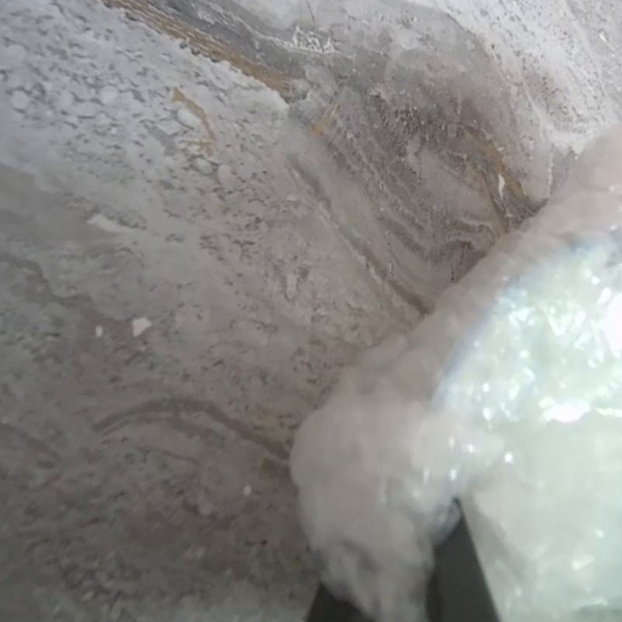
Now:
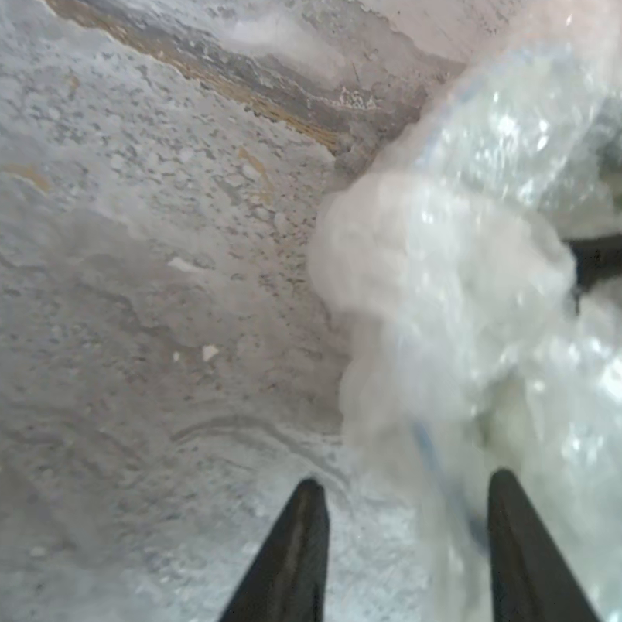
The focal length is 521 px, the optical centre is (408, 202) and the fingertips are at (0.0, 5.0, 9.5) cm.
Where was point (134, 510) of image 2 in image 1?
[47, 516]
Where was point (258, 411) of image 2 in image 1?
[202, 392]
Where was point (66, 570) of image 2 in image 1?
out of view
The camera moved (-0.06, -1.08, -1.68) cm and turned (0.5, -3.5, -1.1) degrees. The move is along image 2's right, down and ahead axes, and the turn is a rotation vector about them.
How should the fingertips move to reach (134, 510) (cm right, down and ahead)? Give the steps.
In image 1: (47, 516)
Lens distortion: small
Without the rotation = (47, 516) rotated by (-0.5, 3.5, 1.1) degrees = (85, 503)
Disparity in x = 85 - 134 = -49 px
Pixels from centre = 85 - 408 = -323 px
Depth = (focal length * move right - pixels from centre * move ahead) / disparity = (521 * (-0.06) - (-323) * (-1.68)) / (-49) = (-31.26 - 542.64) / (-49) = -573.9 / (-49) = 11.7 cm
Right of the camera ~ -6.2 cm
Down from the camera ~ 6.5 cm
From the fingertips = (right, down, depth) - fingertips = (-6.2, 6.5, 11.7) - (0.0, 5.0, 9.5) = (-6.2, 1.5, 2.2) cm
Between the fingers? no
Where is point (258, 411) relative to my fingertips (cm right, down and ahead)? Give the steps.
In image 1: (202, 392)
Lens distortion: small
Without the rotation = (202, 392) rotated by (-0.5, 3.5, 1.1) degrees = (234, 389)
Disparity in x = 234 - 258 = -24 px
Pixels from centre = 234 - 408 = -174 px
Depth = (focal length * move right - pixels from centre * move ahead) / disparity = (521 * (-0.06) - (-174) * (-1.68)) / (-24) = (-31.26 - 292.32) / (-24) = -323.58 / (-24) = 13.5 cm
Right of the camera ~ -3.9 cm
Down from the camera ~ 5.0 cm
From the fingertips = (right, down, depth) - fingertips = (-3.9, 5.0, 13.5) - (0.0, 5.0, 9.5) = (-3.9, 0.0, 4.0) cm
Between the fingers? no
